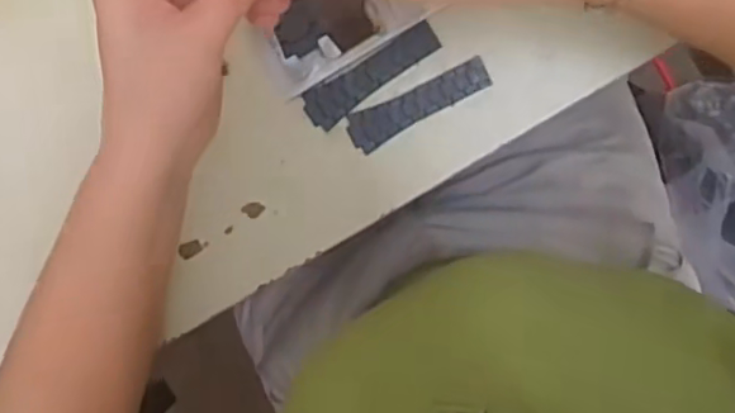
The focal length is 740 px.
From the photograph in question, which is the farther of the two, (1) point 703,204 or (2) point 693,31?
(1) point 703,204

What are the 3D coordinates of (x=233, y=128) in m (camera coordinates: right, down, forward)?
(-0.079, -0.046, 0.438)

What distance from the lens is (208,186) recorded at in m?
0.445

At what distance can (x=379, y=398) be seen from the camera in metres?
0.354

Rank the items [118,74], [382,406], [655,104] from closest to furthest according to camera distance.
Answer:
[118,74] < [382,406] < [655,104]

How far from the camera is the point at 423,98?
42.7 cm

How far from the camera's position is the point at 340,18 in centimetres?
41.2

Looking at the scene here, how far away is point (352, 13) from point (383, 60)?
0.103 ft

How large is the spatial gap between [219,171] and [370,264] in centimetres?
17.1

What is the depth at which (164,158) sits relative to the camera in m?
0.327

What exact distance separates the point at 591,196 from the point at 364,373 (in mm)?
280

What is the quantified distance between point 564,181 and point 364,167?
20.4 centimetres

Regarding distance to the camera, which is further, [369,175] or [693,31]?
[369,175]

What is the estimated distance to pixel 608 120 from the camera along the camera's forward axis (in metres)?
0.594

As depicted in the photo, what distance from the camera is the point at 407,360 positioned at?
366 millimetres

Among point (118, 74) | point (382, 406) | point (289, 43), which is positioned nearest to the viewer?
point (118, 74)

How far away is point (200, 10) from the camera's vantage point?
30.7cm

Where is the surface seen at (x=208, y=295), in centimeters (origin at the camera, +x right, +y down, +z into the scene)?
(-9.6, 5.4, 45.1)

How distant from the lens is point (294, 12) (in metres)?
0.408

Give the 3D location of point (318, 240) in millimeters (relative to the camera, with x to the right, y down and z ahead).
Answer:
(-29, 20, 444)

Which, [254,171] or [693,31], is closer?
[693,31]

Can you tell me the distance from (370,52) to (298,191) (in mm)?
92

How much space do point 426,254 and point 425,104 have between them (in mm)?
167
